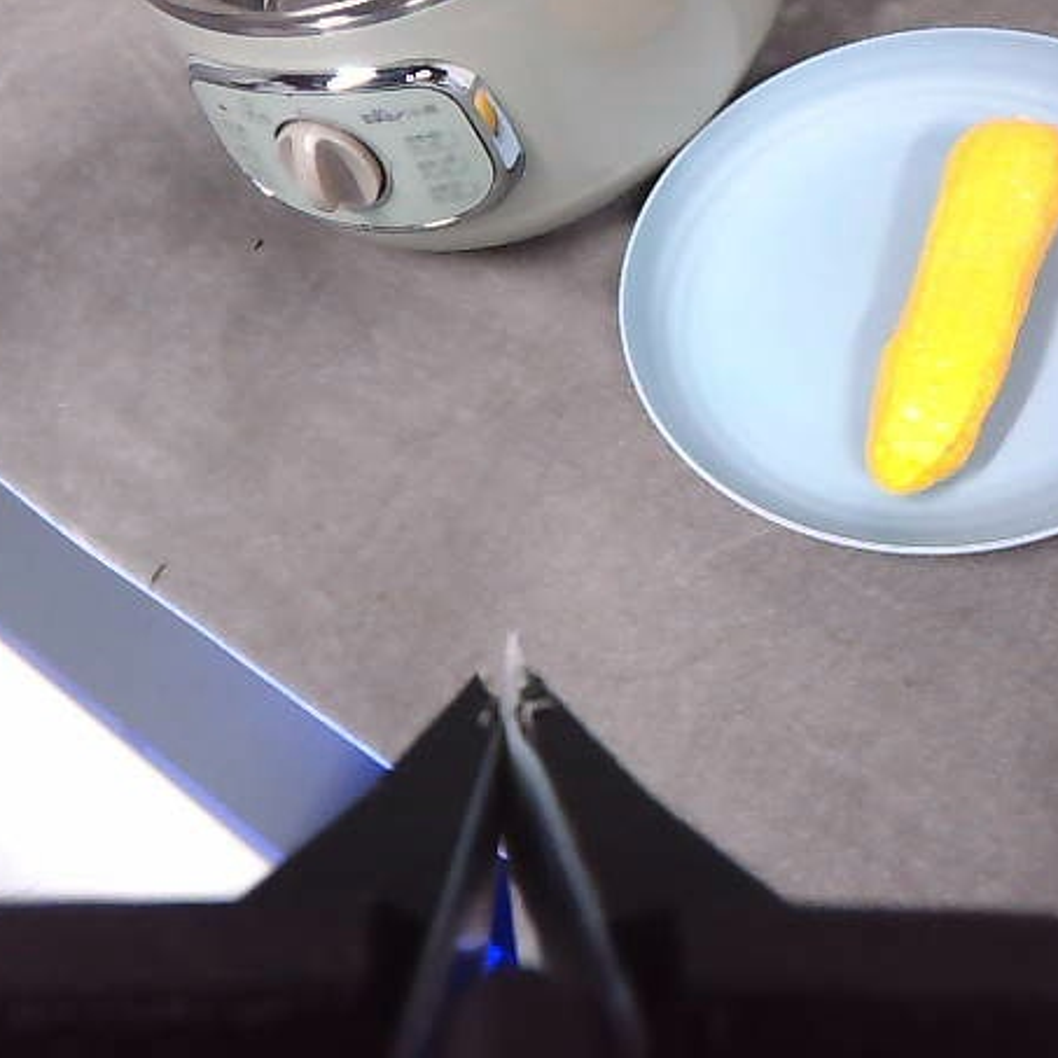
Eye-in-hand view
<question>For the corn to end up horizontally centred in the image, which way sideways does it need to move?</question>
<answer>left</answer>
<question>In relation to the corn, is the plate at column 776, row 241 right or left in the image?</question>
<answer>left</answer>
